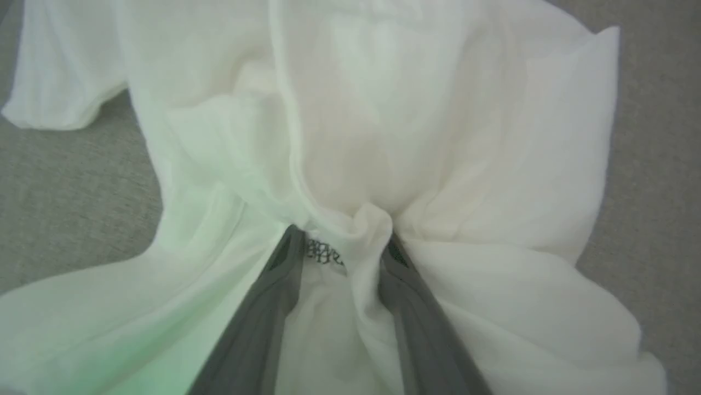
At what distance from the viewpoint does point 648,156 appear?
0.101m

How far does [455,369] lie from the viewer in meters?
0.069

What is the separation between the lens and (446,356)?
7.2 centimetres
